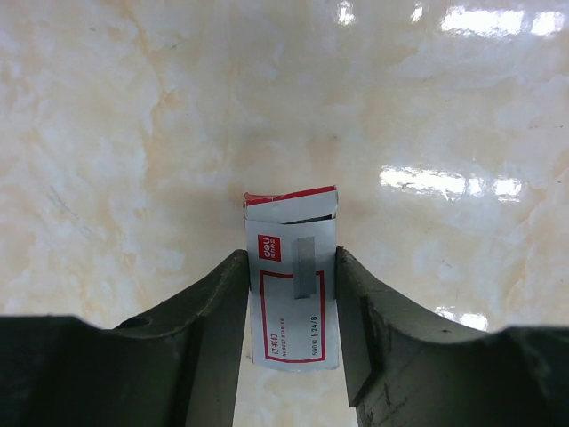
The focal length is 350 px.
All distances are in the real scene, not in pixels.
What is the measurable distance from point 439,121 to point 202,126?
0.115 metres

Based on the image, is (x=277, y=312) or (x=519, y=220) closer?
(x=277, y=312)

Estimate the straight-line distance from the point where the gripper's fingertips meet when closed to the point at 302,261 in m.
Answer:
0.014

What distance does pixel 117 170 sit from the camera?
0.188m

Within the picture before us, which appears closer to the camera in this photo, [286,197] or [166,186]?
[286,197]

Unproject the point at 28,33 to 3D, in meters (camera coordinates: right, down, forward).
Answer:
(-0.134, -0.093, 0.177)

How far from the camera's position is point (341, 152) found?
0.558ft

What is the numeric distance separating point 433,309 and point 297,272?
0.293ft

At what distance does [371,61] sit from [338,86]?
0.018 metres

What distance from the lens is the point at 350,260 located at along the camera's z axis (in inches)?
5.02

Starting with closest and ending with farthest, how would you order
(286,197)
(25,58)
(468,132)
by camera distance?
1. (286,197)
2. (468,132)
3. (25,58)

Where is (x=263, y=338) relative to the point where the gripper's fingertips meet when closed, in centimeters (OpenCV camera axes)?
(-1.2, 3.5, 0.1)

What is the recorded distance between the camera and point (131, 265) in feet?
0.657

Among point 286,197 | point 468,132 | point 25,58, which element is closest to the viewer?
point 286,197

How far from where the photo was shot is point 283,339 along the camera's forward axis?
147 millimetres

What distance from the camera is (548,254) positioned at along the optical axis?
16.8 centimetres

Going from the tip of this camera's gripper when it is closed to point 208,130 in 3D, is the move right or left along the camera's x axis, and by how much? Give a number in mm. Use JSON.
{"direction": "left", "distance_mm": 42}

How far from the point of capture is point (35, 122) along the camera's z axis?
0.188 m

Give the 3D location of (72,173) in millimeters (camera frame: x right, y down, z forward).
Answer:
(-121, -22, 192)

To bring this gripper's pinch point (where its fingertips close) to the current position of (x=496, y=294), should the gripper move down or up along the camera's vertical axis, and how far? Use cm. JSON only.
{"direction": "down", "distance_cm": 2.2}

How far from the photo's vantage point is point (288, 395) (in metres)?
0.206

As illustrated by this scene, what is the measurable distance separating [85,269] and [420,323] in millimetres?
199

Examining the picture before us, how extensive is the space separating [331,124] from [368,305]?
10.4 cm

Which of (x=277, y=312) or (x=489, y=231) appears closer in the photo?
(x=277, y=312)

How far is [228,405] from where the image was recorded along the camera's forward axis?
10.4 cm

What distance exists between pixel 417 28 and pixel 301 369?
159 mm

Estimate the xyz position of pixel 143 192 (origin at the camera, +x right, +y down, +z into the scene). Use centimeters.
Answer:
(-7.9, -1.2, 18.9)
